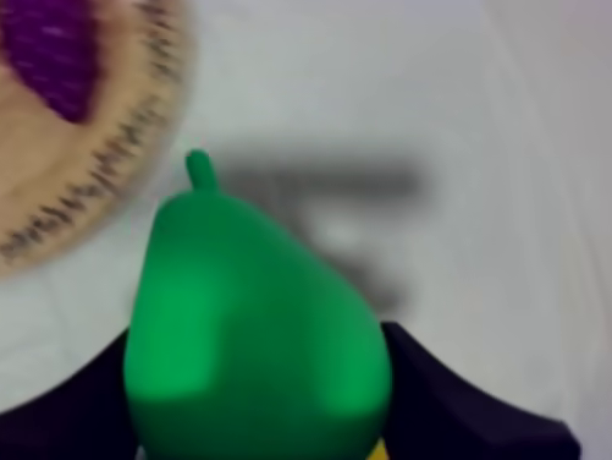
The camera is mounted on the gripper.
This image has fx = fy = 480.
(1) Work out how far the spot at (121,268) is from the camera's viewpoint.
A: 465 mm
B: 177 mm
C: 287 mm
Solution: C: 287 mm
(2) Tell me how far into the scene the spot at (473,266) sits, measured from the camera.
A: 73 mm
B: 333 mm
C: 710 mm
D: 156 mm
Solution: B: 333 mm
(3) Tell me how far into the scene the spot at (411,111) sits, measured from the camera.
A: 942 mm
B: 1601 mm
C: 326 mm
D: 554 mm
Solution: C: 326 mm
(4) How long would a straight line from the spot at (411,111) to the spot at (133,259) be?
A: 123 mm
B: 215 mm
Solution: B: 215 mm
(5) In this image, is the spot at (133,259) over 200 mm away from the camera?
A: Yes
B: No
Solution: A: Yes
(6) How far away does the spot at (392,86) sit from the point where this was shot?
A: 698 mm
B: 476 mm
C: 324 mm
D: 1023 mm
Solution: C: 324 mm
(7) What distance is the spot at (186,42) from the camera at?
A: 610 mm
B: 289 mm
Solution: B: 289 mm
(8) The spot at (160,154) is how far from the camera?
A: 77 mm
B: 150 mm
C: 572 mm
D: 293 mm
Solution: D: 293 mm
